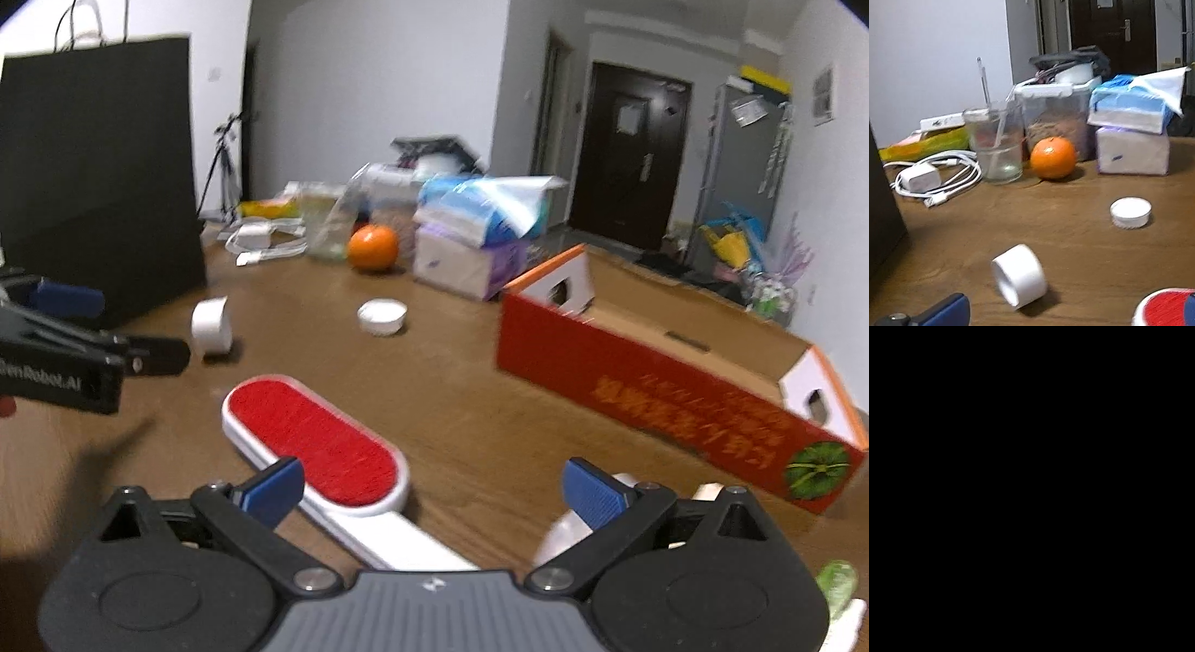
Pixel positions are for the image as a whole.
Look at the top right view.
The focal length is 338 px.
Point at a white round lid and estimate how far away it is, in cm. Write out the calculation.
Position in the image: (1130, 212)
Edge pixels: (1110, 213), (1152, 213)
Size in pixels = 1152 − 1110 = 42 px
Physical size ≈ 4.4 cm
Distance from the camera = focal length × physical size / size in pixels = 338 × 4.4 / 42 = 35.4 cm
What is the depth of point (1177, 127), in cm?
142.9
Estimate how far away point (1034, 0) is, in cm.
287.9
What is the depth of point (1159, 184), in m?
0.437
